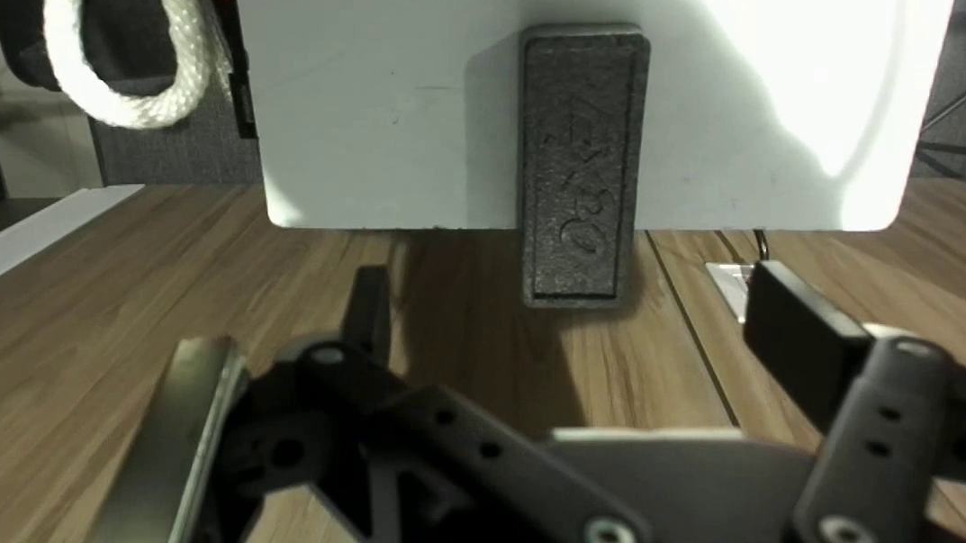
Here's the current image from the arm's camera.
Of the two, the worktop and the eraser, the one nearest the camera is the eraser.
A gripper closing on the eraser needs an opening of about 50 mm.
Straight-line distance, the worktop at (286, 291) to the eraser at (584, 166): 639 mm.
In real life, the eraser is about 125 mm long.
